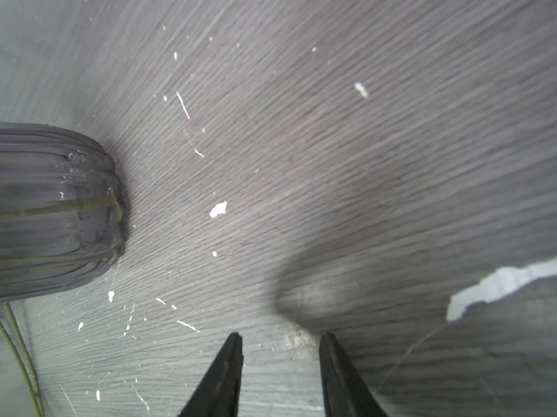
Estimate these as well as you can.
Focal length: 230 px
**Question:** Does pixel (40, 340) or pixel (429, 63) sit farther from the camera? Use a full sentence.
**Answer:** Of the pair pixel (40, 340) and pixel (429, 63), the one farther out is pixel (40, 340).

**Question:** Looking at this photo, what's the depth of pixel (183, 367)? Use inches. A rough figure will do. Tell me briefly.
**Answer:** The scene depth at pixel (183, 367) is 6 inches.

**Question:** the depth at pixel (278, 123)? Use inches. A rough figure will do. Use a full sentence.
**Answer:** From the viewpoint of this photo, pixel (278, 123) is 4 inches away.

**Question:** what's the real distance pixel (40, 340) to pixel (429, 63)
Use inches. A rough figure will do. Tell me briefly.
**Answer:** From pixel (40, 340) to pixel (429, 63) it is 17 inches.

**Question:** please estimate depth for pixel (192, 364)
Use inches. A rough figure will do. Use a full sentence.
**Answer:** The distance between the camera and pixel (192, 364) comes out to 6 inches.

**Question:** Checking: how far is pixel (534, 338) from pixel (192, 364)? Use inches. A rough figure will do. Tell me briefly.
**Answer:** Pixel (534, 338) and pixel (192, 364) sit about 6 inches from each other.

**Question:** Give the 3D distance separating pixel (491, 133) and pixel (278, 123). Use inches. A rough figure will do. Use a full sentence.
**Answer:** Measured point to point, pixel (491, 133) and pixel (278, 123) are 3 inches apart.

